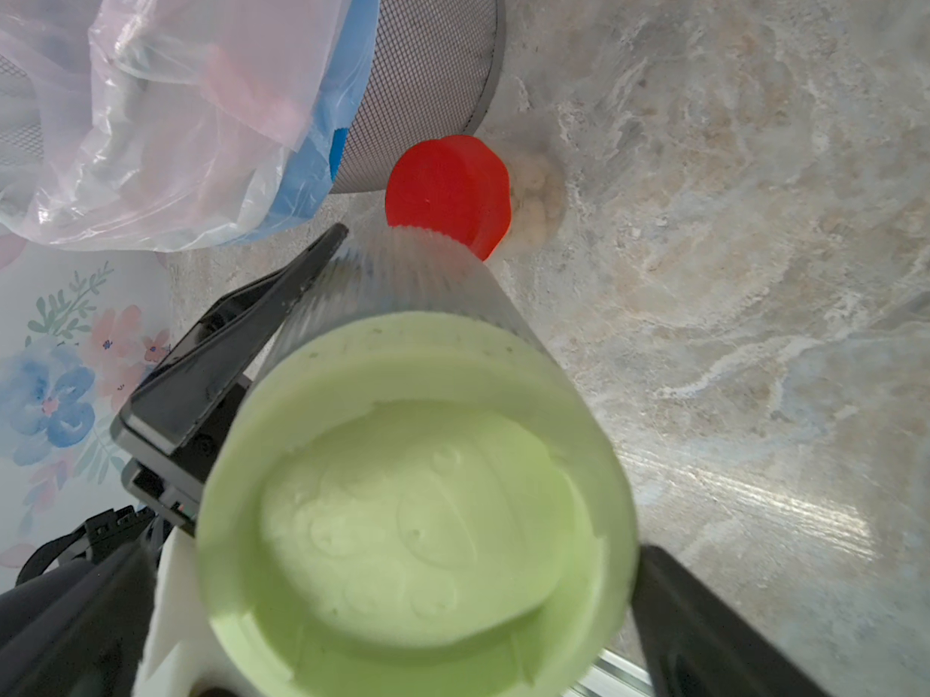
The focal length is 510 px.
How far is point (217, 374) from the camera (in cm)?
14.7
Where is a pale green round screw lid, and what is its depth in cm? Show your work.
Location: (417, 513)
Opposite edges: (198, 522), (634, 522)
Size in pixels = 634 − 198 = 436 px
Physical size ≈ 7.2 cm
Depth = focal length × physical size / size in pixels = 510 × 7.2 / 436 = 8.4 cm
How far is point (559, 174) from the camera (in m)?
0.352
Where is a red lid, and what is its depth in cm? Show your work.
Location: (447, 193)
Opposite edges: (394, 167), (511, 210)
Size in pixels = √((511 − 394)² + (210 − 167)²) = 125 px
Physical size ≈ 7.0 cm
Depth = focal length × physical size / size in pixels = 510 × 7.0 / 125 = 28.6 cm
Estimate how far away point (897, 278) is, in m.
0.265
